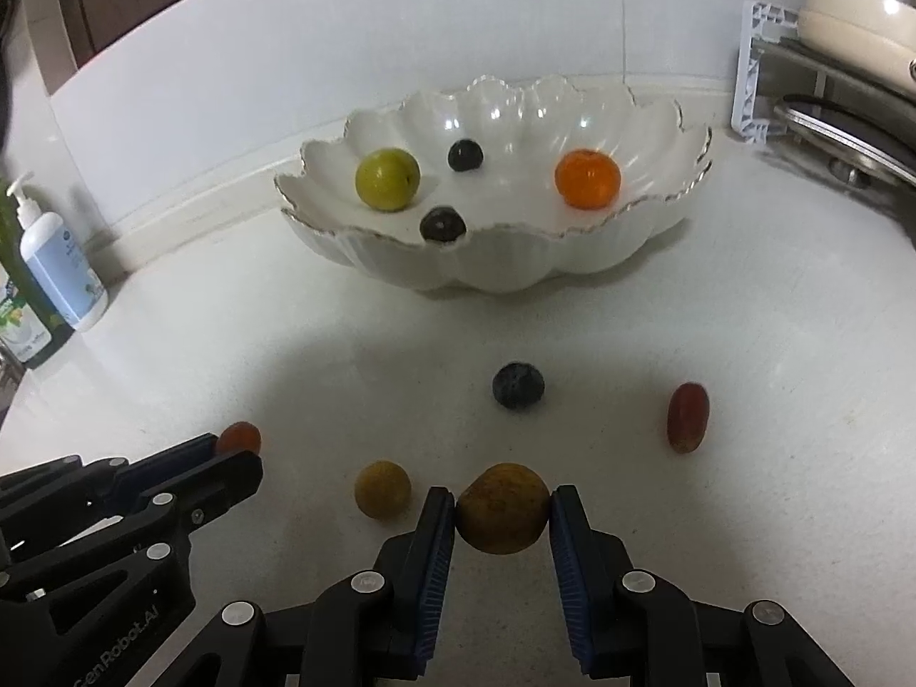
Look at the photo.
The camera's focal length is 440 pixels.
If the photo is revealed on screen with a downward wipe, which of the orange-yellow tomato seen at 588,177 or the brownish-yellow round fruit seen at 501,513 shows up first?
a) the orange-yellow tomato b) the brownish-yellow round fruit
a) the orange-yellow tomato
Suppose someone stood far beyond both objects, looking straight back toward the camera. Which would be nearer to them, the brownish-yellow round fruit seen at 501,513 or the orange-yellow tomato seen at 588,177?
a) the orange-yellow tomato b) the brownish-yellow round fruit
a) the orange-yellow tomato
